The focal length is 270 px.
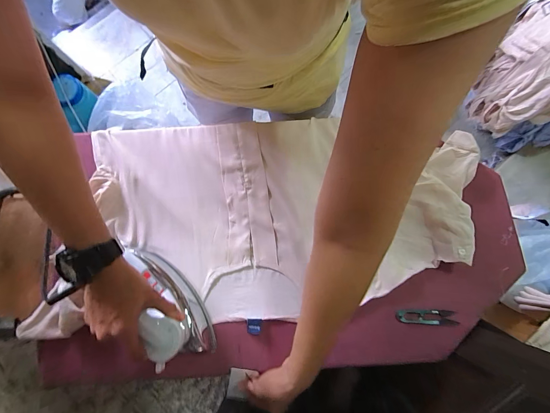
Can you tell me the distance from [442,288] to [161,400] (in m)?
0.80

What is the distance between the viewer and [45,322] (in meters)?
0.45

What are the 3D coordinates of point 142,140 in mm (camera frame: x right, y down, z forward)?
(-269, -133, 539)

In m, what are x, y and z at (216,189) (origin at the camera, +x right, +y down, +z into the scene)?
(-0.114, -0.033, 0.514)

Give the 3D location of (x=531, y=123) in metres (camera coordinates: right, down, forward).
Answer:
(1.057, -0.340, 1.102)

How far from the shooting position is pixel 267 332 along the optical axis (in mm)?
462

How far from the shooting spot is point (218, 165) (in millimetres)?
525

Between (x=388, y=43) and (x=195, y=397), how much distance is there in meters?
1.08

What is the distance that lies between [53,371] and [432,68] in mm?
673

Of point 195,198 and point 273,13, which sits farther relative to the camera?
point 195,198

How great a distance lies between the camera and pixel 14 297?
500mm

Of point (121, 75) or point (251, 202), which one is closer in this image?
point (251, 202)

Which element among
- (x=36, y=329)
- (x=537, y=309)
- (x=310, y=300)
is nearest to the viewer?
(x=310, y=300)

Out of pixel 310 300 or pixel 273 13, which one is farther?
pixel 310 300

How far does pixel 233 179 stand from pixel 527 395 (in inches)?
19.76

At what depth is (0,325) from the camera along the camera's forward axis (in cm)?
53.3

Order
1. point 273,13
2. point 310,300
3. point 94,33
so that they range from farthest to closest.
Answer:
point 94,33 > point 310,300 > point 273,13

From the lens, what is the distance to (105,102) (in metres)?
0.96

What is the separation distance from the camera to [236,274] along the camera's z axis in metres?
0.48

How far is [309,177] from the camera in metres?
0.52

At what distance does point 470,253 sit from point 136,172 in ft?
2.00

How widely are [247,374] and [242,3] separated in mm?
487

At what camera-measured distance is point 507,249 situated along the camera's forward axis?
1.585 ft
